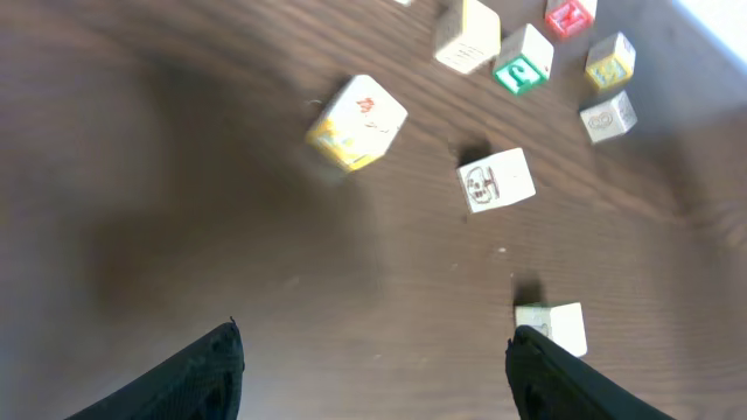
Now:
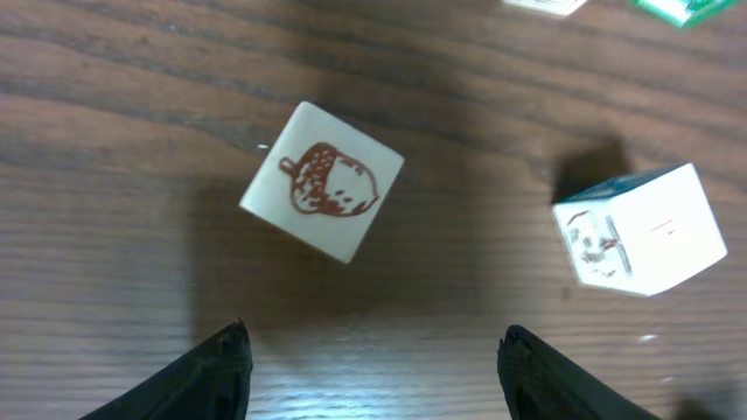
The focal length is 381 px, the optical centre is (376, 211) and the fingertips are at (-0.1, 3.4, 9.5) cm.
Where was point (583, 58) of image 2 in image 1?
[471, 97]
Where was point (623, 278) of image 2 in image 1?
[494, 201]
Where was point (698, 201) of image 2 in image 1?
[523, 164]
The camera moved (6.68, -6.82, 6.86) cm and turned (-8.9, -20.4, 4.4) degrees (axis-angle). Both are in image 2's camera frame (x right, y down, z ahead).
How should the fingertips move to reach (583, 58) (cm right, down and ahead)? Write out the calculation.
In image 1: (471, 97)
Lens distortion: small
Without the rotation = (471, 97) rotated by (8.9, 20.4, -4.4) degrees = (636, -15)
Parallax in y = -15 - 58 = -73 px
Pixels from centre = -15 - 211 = -226 px
Depth = (focal length * move down - pixels from centre * move ahead) / parallax = (381 * (-6.82) - (-226) * 6.86) / (-73) = (-2598.42 - (-1550.36)) / (-73) = -1048.06 / (-73) = 14.4 cm
Right of the camera = (x - centre x) * depth / focal length = (583 - 376) * 14.4 / 381 = 7.8 cm
Down from the camera = (y - centre y) * depth / focal length = (58 - 211) * 14.4 / 381 = -5.8 cm
Offset = (right, down, depth) - fingertips = (7.8, -5.8, 14.4) - (-0.1, 3.4, 9.5) = (7.9, -9.2, 4.9) cm
Between the fingers? no
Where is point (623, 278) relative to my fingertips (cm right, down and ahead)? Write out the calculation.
In image 1: (494, 201)
Lens distortion: small
Without the rotation = (494, 201) rotated by (8.9, 20.4, -4.4) degrees = (670, 115)
Parallax in y = 115 - 278 = -163 px
Pixels from centre = 115 - 211 = -96 px
Depth = (focal length * move down - pixels from centre * move ahead) / parallax = (381 * (-6.82) - (-96) * 6.86) / (-163) = (-2598.42 - (-658.56)) / (-163) = -1939.86 / (-163) = 11.9 cm
Right of the camera = (x - centre x) * depth / focal length = (623 - 376) * 11.9 / 381 = 7.7 cm
Down from the camera = (y - centre y) * depth / focal length = (278 - 211) * 11.9 / 381 = 2.1 cm
Offset = (right, down, depth) - fingertips = (7.7, 2.1, 11.9) - (-0.1, 3.4, 9.5) = (7.8, -1.3, 2.4) cm
Between the fingers? no
